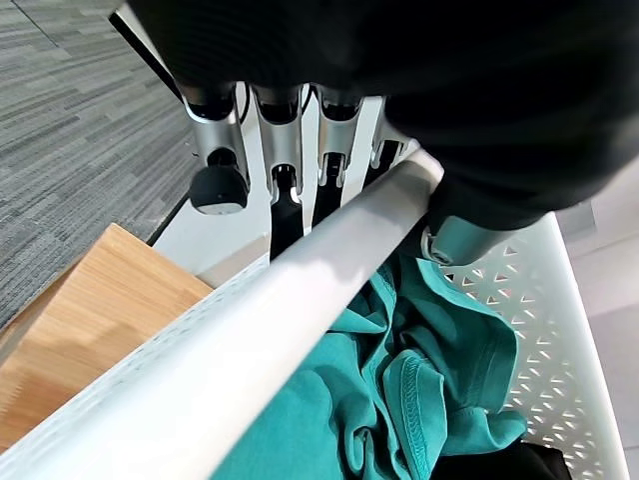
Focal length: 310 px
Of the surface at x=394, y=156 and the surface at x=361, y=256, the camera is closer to the surface at x=361, y=256.
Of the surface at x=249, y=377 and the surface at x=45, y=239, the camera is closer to the surface at x=249, y=377.
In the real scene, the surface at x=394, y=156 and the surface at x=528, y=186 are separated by 6.2 cm, point to point.
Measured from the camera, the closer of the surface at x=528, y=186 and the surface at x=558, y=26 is the surface at x=558, y=26.
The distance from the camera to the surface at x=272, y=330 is 6.7 cm.
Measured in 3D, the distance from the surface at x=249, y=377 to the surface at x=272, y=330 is 1.0 cm.
